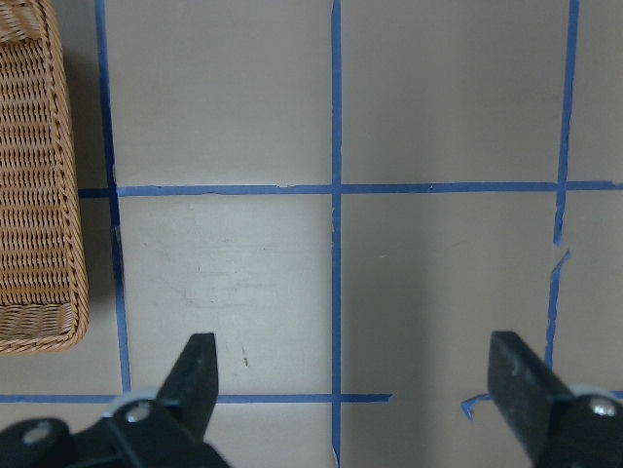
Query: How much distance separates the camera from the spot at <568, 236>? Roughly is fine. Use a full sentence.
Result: From the viewpoint of this photo, the spot at <568, 236> is 19in away.
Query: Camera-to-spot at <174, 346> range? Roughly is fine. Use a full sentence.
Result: Relative to the camera, the spot at <174, 346> sits at a depth of 20in.
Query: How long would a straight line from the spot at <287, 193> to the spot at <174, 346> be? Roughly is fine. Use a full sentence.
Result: In the real scene, the spot at <287, 193> and the spot at <174, 346> are separated by 8in, point to point.
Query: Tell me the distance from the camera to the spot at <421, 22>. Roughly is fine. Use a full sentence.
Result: In camera coordinates, the spot at <421, 22> has a depth of 18in.
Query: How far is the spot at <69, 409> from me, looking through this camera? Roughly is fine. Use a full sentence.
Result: From the lens, the spot at <69, 409> is about 20in away.
